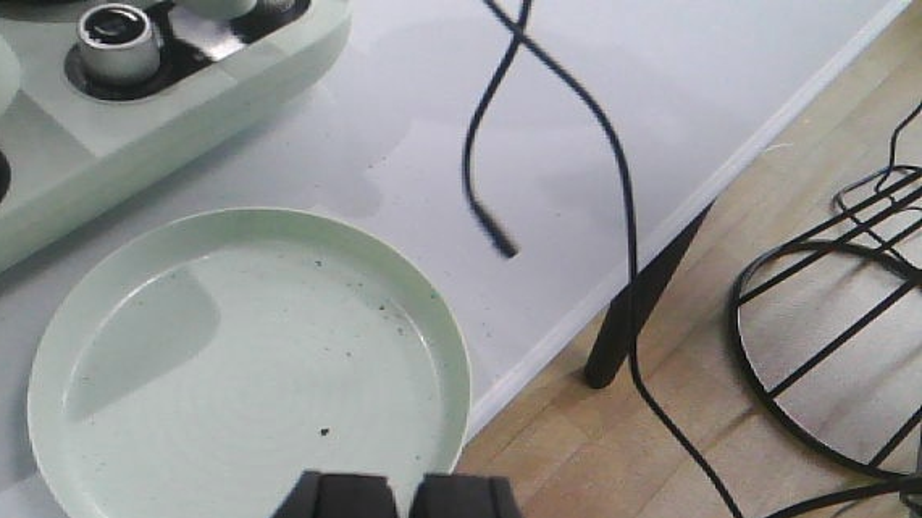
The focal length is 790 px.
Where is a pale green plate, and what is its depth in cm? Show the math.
Pixel: (241, 350)
Opposite edges: (36, 454), (449, 313)
Size in pixels = sqrt((449 - 36)^2 + (454 - 313)^2) = 436 px
Physical size ≈ 18.2 cm
Depth = focal length * physical size / size in pixels = 790 * 18.2 / 436 = 33.0 cm
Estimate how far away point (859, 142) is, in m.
1.66
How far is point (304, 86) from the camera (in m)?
0.42
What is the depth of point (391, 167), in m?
0.44
